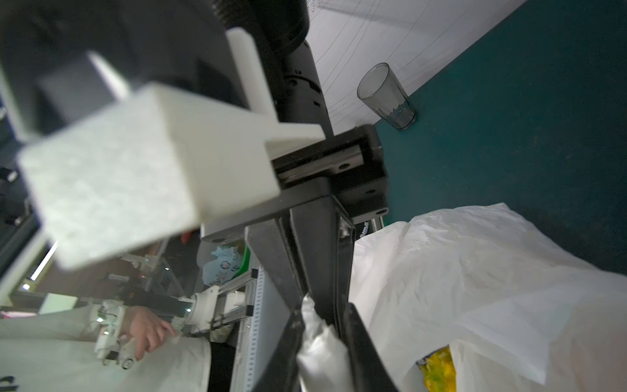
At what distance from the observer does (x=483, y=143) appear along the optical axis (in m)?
0.401

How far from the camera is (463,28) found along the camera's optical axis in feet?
1.611

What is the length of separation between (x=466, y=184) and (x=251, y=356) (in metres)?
0.721

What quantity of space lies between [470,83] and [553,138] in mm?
203

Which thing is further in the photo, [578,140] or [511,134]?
[511,134]

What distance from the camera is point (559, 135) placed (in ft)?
1.065

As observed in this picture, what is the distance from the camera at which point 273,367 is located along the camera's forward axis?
0.062 meters

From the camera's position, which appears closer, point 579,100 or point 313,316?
point 313,316

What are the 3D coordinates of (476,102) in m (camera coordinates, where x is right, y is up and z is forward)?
(0.314, 0.168, 0.442)

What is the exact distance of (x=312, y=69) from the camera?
0.155 meters

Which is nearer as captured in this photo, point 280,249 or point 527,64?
point 280,249

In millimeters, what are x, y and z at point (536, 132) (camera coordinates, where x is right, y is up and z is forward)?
(342, 87, 347)

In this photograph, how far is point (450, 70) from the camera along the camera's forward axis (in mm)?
521

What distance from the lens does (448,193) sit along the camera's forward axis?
411 mm

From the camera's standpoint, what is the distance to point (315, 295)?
9.0 centimetres

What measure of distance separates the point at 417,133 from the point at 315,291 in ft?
1.699

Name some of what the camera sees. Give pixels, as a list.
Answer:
- glass (386, 96)
